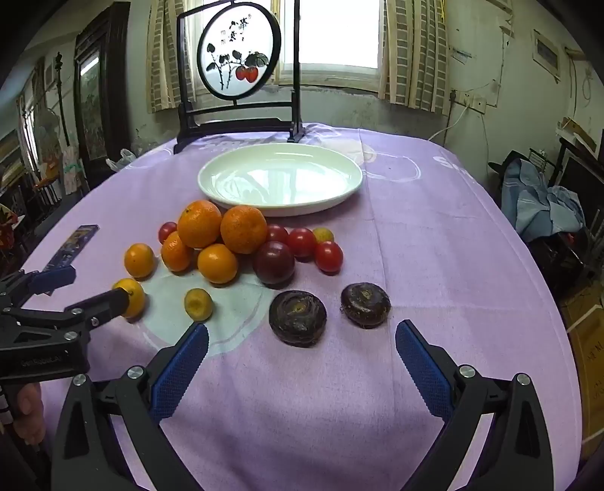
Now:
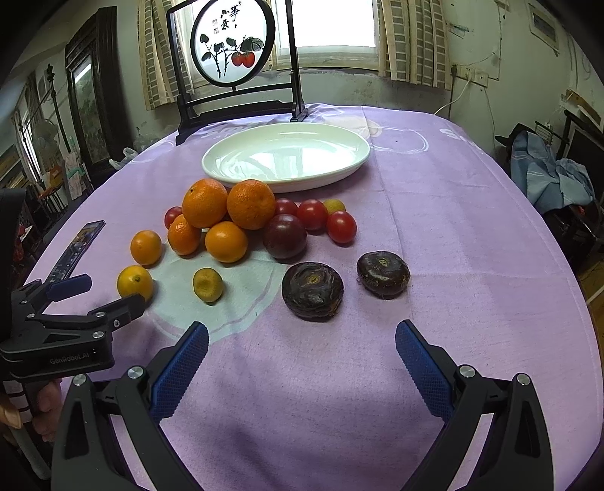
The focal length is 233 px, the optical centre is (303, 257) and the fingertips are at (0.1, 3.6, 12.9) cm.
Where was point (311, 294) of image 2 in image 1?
[296, 322]
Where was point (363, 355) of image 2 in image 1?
[342, 380]
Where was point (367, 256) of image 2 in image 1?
[351, 287]
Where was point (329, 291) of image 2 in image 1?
[313, 320]
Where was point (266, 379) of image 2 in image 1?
[251, 397]
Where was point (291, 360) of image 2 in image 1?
[275, 381]
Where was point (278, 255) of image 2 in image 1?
[267, 280]
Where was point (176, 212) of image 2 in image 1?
[170, 227]
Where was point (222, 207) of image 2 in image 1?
[216, 230]
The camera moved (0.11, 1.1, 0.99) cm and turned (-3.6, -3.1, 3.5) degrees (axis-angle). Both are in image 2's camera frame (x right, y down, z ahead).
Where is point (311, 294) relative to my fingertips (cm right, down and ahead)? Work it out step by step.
In image 1: (296, 322)
Lens distortion: too large to triangulate
Depth by eye ~ 15.3 cm
Right of the camera = (x - centre x) * depth / focal length = (311 - 303) * 15.3 / 233 = 0.5 cm
Down from the camera = (y - centre y) * depth / focal length = (294 - 257) * 15.3 / 233 = 2.4 cm
From the fingertips = (right, down, depth) - fingertips = (0.5, 2.4, 15.3) - (0.1, 3.6, 12.9) = (0.4, -1.2, 2.4) cm
If I closed now, would that point be between the fingertips? no
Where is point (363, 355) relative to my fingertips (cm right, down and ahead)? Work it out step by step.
In image 1: (342, 380)
Lens distortion: too large to triangulate
Depth by eye ~ 14.1 cm
Right of the camera ~ 4.0 cm
Down from the camera ~ 6.5 cm
From the fingertips = (right, down, depth) - fingertips = (4.0, 6.5, 14.1) - (0.1, 3.6, 12.9) = (3.9, 2.9, 1.2) cm
If I closed now, would that point be between the fingertips? no
